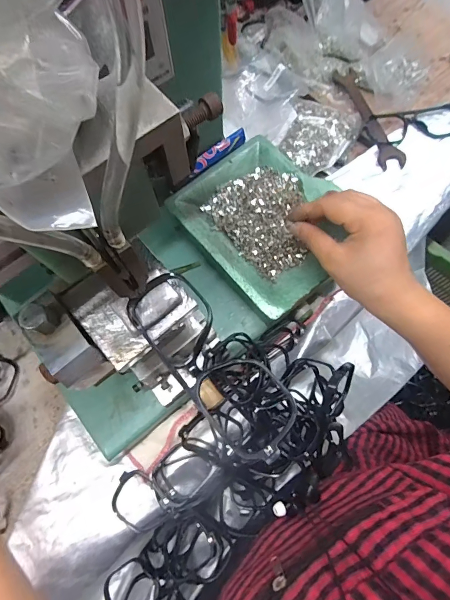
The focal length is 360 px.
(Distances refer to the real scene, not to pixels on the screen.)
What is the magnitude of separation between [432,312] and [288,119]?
381 millimetres

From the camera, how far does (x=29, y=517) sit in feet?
1.269

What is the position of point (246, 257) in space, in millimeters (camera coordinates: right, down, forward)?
(25, -49, 414)

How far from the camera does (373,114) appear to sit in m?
0.602

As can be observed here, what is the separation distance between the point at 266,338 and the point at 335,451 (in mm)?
159

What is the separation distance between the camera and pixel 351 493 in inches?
12.16

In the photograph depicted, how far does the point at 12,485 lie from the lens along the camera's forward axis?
41.7 cm

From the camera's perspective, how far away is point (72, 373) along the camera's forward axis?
251mm

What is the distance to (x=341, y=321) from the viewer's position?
462 millimetres

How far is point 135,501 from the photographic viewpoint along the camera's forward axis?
0.394m

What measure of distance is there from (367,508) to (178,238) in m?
0.342

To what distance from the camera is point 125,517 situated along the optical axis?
1.268 feet

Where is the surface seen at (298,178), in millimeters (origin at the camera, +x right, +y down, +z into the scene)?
(93, -154, 451)

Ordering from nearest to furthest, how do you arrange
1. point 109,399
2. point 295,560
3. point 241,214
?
point 295,560 → point 109,399 → point 241,214

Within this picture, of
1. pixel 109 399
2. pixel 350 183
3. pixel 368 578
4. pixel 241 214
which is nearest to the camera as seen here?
pixel 368 578

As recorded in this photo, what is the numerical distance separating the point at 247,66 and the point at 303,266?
37.6 centimetres

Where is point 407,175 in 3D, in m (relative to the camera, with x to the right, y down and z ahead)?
(0.286, -0.195, 0.558)

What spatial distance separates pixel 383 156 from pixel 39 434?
0.629 metres

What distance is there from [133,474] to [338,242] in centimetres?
33.3

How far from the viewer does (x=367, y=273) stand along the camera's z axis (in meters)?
0.322

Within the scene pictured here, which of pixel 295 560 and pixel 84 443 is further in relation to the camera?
pixel 84 443
